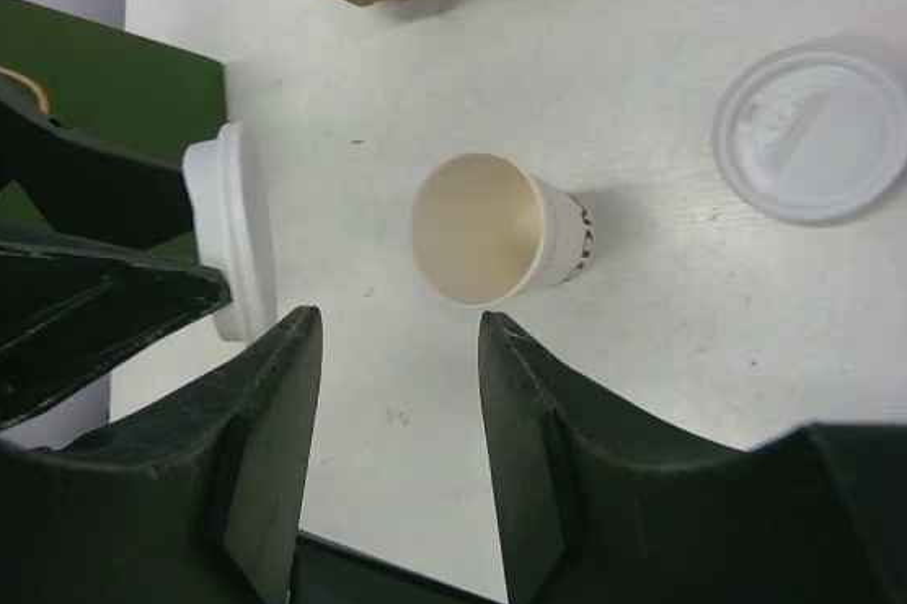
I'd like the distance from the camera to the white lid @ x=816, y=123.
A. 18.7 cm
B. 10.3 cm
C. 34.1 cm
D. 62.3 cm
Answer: C.
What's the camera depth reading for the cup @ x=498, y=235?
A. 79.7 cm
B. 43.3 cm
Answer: B.
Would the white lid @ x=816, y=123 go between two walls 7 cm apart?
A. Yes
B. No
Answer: B.
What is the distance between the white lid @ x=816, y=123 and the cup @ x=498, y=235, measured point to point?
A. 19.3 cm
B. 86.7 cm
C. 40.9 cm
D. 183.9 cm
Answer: A.
